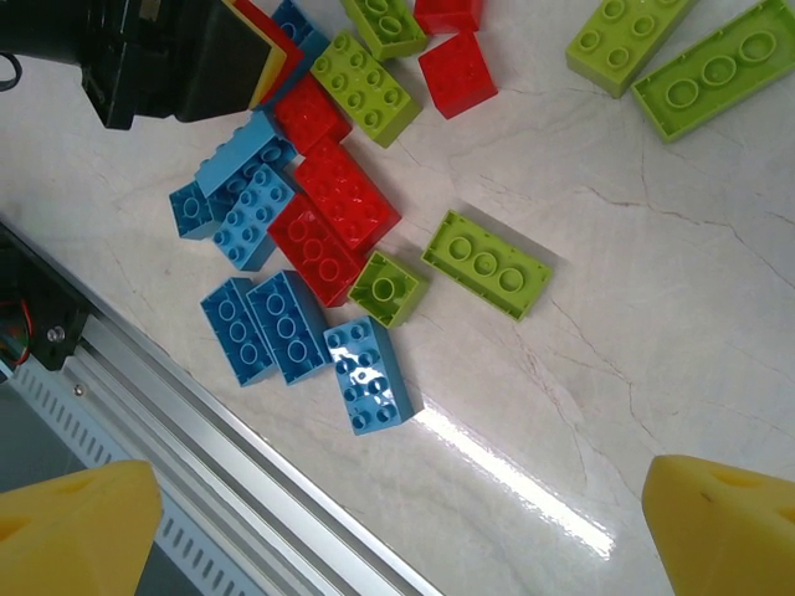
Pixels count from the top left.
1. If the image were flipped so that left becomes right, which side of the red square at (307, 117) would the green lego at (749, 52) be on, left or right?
Left
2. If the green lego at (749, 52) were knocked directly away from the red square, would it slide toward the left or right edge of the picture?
Right
